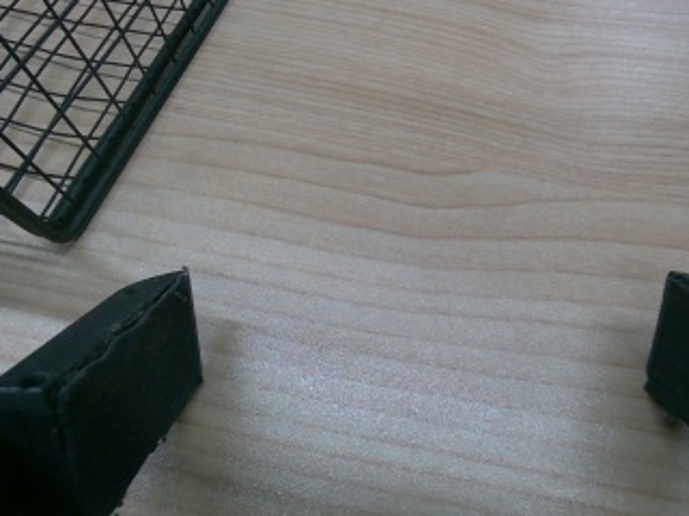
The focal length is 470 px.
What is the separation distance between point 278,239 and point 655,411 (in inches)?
3.51

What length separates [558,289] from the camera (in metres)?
0.102

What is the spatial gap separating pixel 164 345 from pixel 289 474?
36 millimetres

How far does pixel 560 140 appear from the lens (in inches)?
4.74

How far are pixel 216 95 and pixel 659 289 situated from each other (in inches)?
4.94

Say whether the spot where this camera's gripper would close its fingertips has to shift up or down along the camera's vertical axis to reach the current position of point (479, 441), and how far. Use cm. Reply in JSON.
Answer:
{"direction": "down", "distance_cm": 3.0}

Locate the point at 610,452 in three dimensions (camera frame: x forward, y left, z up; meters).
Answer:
(0.086, -0.052, -0.038)

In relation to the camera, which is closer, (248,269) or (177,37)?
(248,269)

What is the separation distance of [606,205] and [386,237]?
5.5 cm

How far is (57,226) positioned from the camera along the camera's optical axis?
0.112 meters

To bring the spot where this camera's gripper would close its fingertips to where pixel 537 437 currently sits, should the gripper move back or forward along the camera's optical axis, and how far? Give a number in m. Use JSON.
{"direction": "back", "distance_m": 0.022}

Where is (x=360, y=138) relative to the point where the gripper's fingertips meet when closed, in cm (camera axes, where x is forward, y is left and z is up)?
(1.4, 1.4, 3.8)

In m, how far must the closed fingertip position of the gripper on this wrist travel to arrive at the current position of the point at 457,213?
0.020

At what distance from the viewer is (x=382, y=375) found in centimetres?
9.7

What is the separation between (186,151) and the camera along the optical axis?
127 mm

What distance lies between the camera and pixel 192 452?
9.3 cm

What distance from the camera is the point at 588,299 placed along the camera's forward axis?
0.329 ft

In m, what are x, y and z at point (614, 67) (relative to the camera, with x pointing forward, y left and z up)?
(0.131, -0.080, 0.056)

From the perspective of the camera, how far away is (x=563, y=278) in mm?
103

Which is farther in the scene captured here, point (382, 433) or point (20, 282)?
point (20, 282)

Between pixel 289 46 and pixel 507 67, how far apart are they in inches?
2.58

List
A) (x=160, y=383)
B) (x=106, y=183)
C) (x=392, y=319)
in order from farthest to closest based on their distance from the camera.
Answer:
(x=106, y=183) > (x=392, y=319) > (x=160, y=383)

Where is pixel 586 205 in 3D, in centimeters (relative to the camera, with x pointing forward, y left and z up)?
(11.1, -6.0, 1.3)

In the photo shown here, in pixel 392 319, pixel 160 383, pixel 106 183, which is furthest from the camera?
pixel 106 183

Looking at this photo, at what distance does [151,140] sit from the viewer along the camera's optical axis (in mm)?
130

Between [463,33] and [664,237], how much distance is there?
0.274ft
